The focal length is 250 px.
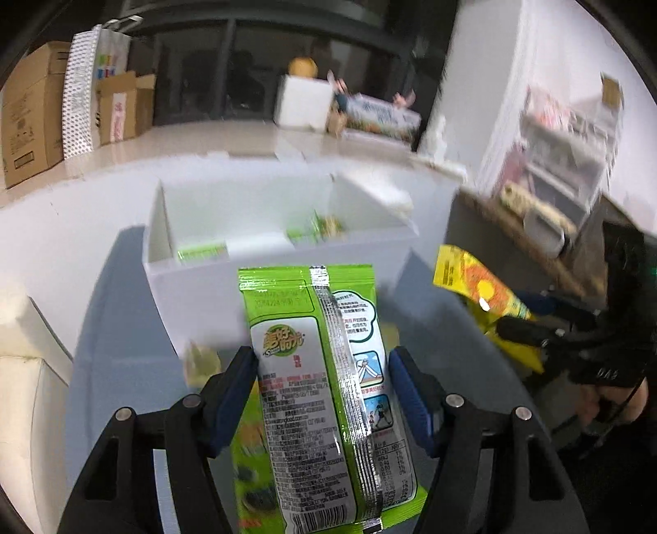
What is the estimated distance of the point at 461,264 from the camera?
0.548 feet

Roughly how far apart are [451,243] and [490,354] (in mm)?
563

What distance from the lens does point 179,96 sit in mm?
601

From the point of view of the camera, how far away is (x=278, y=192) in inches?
14.81

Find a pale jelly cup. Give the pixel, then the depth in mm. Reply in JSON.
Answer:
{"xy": [201, 362], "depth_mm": 201}

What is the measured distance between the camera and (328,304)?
0.125 metres

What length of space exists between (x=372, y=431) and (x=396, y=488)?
0.034 meters

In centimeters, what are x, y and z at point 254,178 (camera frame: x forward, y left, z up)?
(34.2, 10.3, 15.6)

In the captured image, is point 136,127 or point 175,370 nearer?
point 175,370

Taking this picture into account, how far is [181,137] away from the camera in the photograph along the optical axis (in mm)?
467

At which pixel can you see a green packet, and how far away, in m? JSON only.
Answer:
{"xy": [316, 369], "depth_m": 0.106}

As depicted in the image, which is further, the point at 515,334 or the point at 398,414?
the point at 515,334

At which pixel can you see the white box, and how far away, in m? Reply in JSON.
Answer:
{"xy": [197, 287], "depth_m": 0.181}

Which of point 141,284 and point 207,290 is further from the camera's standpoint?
point 141,284

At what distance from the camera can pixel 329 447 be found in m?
0.091

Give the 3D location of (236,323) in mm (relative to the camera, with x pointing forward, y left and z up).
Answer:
(231, 84, -38)

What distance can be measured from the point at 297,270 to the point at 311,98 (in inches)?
30.35

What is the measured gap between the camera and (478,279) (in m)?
0.165

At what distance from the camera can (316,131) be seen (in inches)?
28.86

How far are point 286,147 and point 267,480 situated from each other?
54.1 cm
